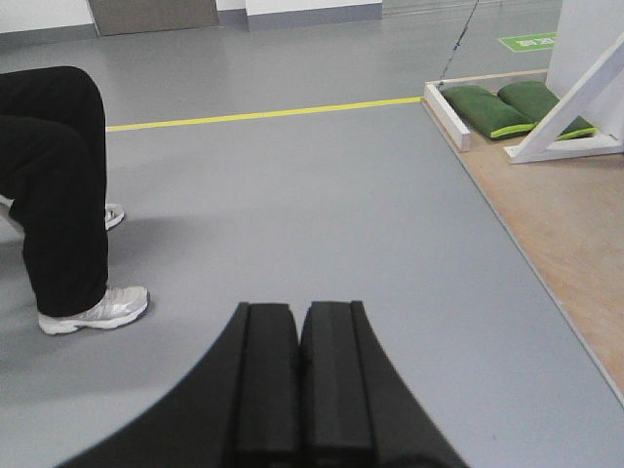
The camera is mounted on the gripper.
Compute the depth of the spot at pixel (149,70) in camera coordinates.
Around 2.993 meters
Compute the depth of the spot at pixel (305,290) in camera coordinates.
Around 1.354 meters
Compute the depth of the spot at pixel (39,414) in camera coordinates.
Around 1.109 meters
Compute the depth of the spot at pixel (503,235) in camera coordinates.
Around 1.471 meters
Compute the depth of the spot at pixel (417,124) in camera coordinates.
Around 2.112 meters
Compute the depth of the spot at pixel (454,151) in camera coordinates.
Around 1.886 meters
